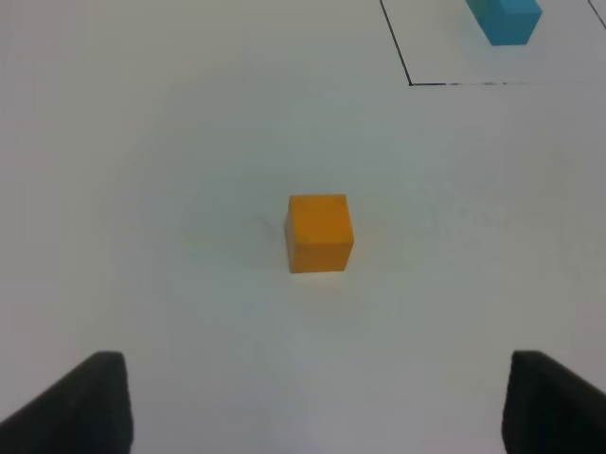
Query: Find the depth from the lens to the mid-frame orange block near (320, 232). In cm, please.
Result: It's 36.2 cm away.
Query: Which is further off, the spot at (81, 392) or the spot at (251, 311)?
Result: The spot at (251, 311) is the farther one.
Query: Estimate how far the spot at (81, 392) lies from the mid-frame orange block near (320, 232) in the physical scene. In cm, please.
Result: Roughly 26.9 cm in a straight line.
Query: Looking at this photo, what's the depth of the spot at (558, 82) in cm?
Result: The camera is 56.4 cm from the spot at (558, 82).
